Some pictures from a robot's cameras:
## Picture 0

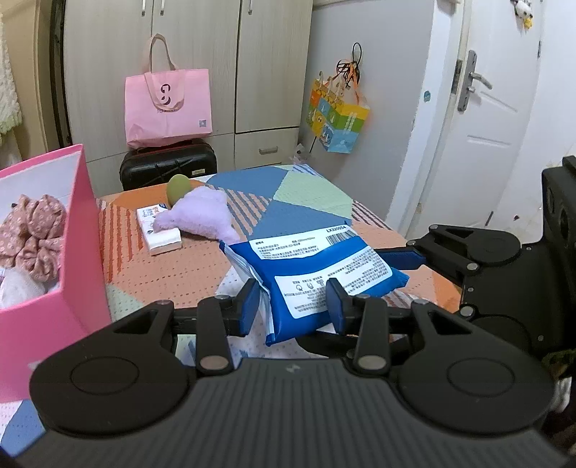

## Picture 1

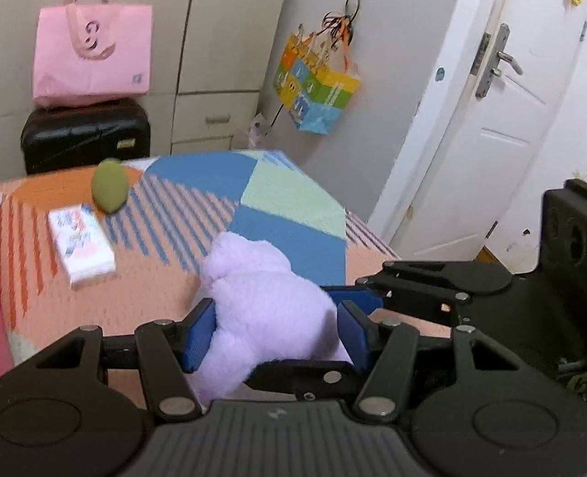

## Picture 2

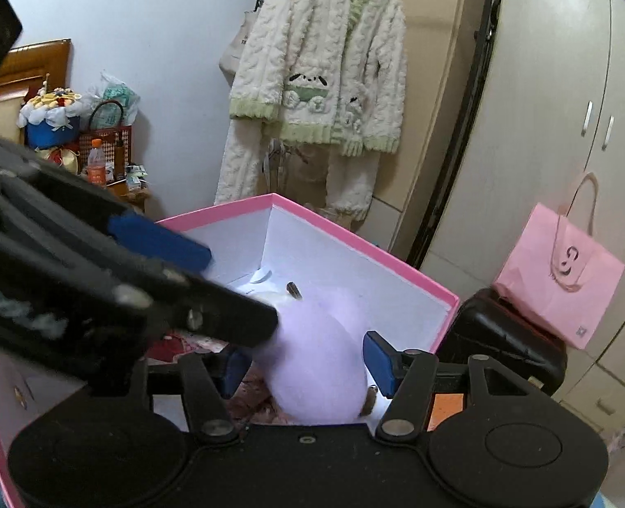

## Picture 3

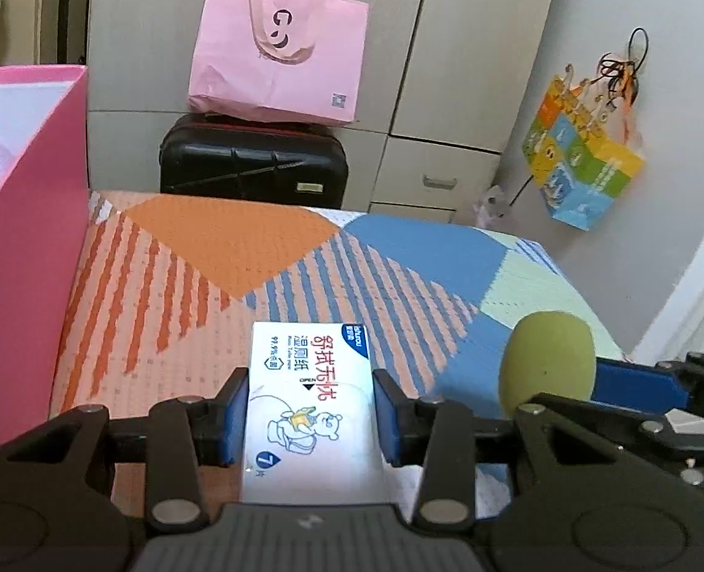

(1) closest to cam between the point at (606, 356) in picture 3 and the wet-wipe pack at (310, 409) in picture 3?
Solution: The wet-wipe pack at (310, 409) in picture 3.
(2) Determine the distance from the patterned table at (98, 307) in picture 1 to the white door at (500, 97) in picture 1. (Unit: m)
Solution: ~1.064 metres.
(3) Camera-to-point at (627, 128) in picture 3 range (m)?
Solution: ~0.720 metres.
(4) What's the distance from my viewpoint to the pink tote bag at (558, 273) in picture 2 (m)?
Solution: ~0.579 metres.
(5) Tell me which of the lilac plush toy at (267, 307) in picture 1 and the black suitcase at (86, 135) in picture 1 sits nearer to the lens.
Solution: The lilac plush toy.
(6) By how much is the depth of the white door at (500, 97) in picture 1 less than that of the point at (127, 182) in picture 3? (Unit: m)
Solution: 0.141 metres.
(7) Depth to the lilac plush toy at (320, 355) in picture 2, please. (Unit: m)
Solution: ~0.124 metres.
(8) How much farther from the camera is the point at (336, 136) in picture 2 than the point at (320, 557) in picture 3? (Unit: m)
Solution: 0.797 metres.
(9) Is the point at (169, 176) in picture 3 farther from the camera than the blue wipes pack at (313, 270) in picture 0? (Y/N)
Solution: Y.
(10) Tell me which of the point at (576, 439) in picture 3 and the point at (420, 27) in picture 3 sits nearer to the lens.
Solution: The point at (576, 439) in picture 3.
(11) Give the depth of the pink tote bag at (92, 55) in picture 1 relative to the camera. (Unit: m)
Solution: ~0.647 metres.
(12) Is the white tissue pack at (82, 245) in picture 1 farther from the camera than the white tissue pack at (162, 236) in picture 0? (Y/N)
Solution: N.
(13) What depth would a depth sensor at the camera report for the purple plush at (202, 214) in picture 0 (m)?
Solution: ~0.300 metres.
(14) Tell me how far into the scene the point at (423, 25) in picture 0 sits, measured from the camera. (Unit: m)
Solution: ~0.563 metres.
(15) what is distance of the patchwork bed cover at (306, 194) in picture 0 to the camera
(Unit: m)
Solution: ~0.441 metres.
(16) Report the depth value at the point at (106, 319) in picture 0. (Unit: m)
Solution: ~0.185 metres.
